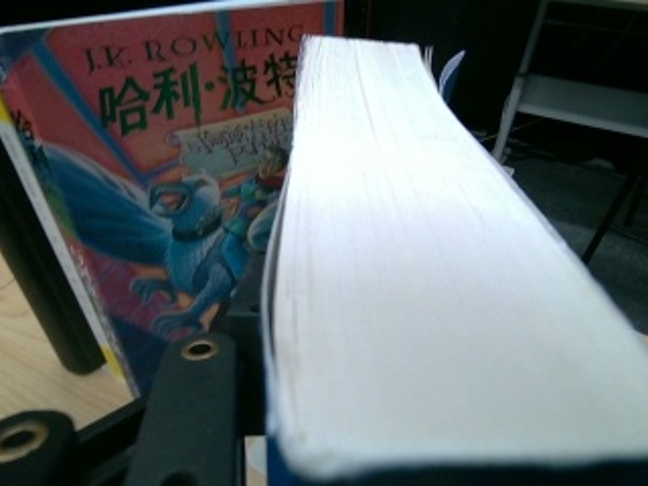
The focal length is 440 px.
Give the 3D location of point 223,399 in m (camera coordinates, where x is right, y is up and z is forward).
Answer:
(-0.014, -0.022, 0.062)

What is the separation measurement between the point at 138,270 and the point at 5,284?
0.25 meters

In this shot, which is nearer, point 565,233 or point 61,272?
point 61,272

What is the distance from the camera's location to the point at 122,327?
227mm

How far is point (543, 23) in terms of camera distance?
4.981ft

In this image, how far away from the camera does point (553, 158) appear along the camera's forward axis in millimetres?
1934

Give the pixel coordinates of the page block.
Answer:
[420,252]

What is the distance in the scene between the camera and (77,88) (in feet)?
0.59

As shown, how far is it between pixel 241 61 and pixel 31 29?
0.09 m

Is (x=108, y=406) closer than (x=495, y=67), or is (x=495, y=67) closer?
(x=108, y=406)

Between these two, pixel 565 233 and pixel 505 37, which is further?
pixel 505 37

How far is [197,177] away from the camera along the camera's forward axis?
23.6cm

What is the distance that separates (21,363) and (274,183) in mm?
240

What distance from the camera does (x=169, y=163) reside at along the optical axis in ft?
0.73

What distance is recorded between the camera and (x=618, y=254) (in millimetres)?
1440

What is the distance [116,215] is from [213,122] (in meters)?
0.07

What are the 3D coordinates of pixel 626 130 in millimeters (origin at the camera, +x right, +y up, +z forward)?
(1071, 398, 1554)

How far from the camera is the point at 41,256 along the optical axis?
0.821ft
